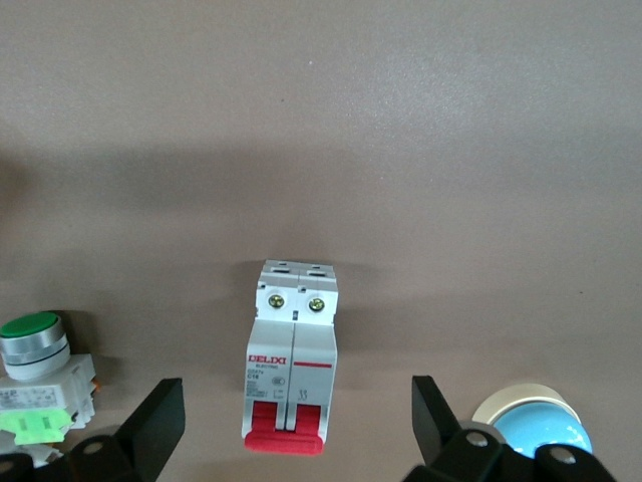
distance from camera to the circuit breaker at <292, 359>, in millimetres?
Maybe 156 mm.
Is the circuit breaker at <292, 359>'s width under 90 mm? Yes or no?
Yes.
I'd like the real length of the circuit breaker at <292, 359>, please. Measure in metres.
Roughly 0.088 m.
